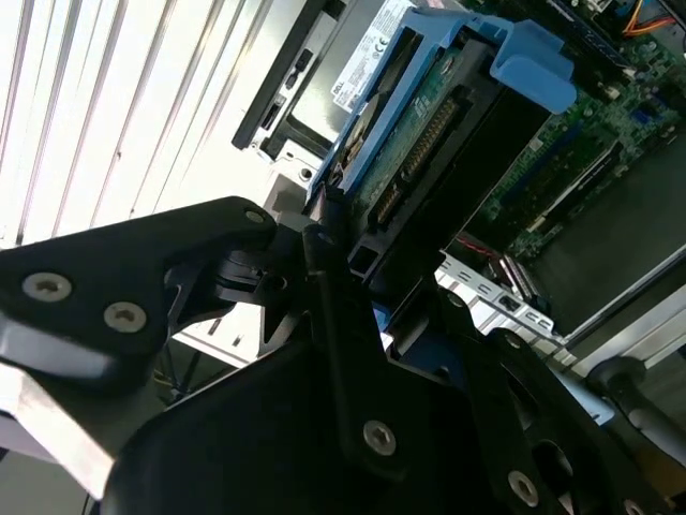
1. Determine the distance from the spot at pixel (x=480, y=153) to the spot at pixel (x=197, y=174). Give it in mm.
Somewhere around 444 millimetres.
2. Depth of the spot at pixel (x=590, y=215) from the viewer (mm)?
Estimated at 467 millimetres.
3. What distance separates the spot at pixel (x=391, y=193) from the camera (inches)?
Close to 4.9 inches.
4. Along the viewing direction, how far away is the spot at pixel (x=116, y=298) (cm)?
I'd estimate 7.1 centimetres.
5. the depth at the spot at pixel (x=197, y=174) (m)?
It's 0.501 metres away.
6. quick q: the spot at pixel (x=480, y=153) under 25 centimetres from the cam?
yes
